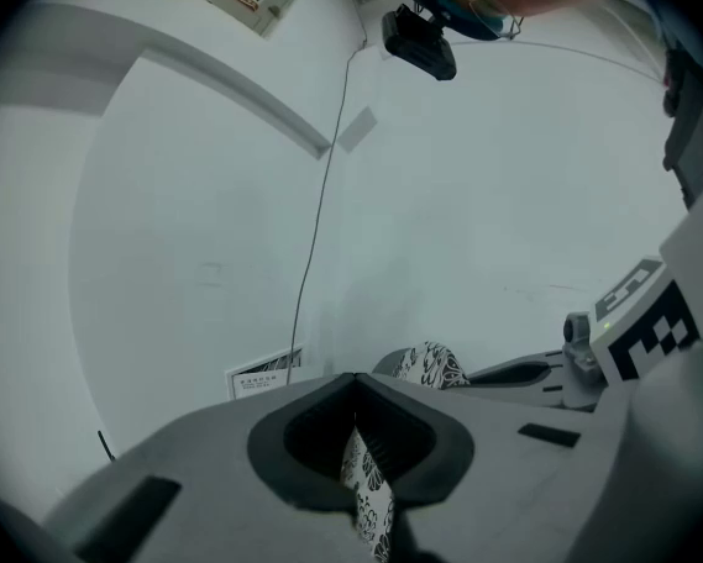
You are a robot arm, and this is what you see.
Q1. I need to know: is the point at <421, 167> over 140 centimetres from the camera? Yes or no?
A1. no

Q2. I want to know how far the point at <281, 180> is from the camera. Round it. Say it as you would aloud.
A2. fifty-two centimetres

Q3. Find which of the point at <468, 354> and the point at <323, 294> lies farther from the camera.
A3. the point at <323, 294>

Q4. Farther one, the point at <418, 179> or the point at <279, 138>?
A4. the point at <418, 179>

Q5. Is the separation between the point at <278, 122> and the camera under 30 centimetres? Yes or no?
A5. no

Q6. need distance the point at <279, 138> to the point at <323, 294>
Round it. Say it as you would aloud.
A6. fifty-six centimetres

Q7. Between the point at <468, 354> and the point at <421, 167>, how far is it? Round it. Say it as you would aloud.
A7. sixty-four centimetres

